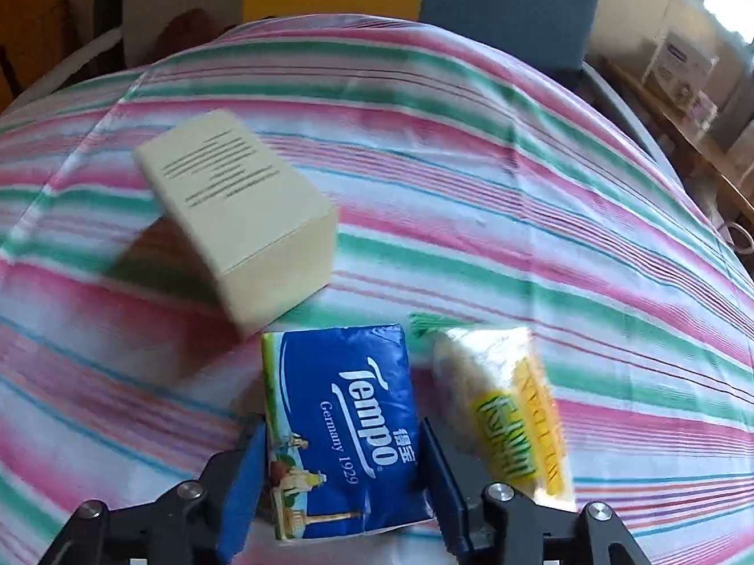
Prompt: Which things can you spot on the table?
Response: Cream box, blue Tempo pack, yellow-and-clear wrapped packet, striped cloth

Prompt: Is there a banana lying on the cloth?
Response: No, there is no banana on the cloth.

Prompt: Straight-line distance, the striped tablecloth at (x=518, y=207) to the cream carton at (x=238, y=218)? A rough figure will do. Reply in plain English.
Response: From the striped tablecloth at (x=518, y=207) to the cream carton at (x=238, y=218) it is 6 in.

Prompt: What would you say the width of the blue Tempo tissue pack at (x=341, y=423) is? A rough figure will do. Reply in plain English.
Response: To grasp the blue Tempo tissue pack at (x=341, y=423), the gripper must open about 2 in.

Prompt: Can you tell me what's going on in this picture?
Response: A dark two-fingered gripper is positioned around a small blue packet, with a pale box and a yellow-and-clear wrapped item nearby on a striped cloth.

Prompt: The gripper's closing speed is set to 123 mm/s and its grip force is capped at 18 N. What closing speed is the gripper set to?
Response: 123 mm/s

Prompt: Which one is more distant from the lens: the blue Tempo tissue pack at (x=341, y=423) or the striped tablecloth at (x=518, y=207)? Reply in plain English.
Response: Of the blue Tempo tissue pack at (x=341, y=423) and the striped tablecloth at (x=518, y=207), the camera is farther from the striped tablecloth.

